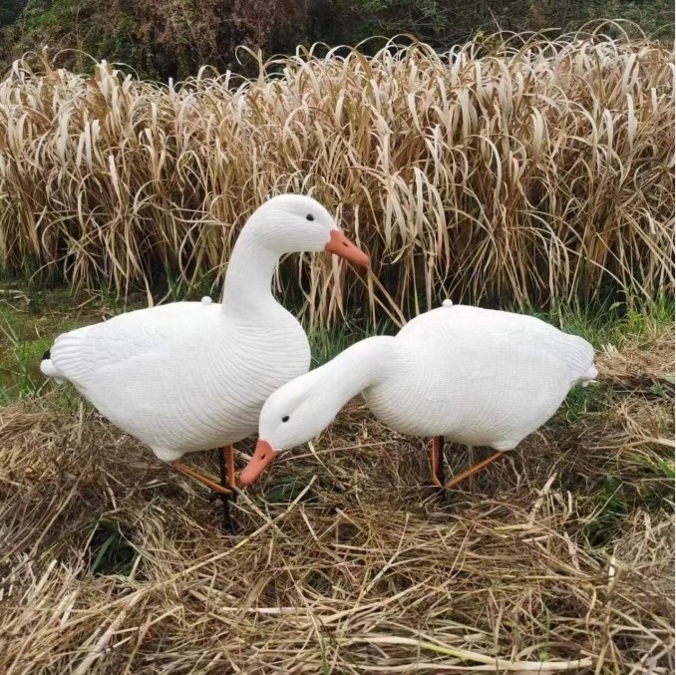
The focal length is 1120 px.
- direct distance point column 583, row 507–the white goose decoy seen at column 437, row 384 (centimeters): 46
- the white goose decoy seen at column 437, row 384/point column 625, row 410 farther from lens: point column 625, row 410
- point column 37, row 560 distance from lens (centimeters): 199
- point column 625, row 410 ↔ point column 462, row 416 distance (centimeters): 57
- point column 583, row 507 depth value (centimeters): 212
- point column 462, row 416 camera range (centimeters): 189
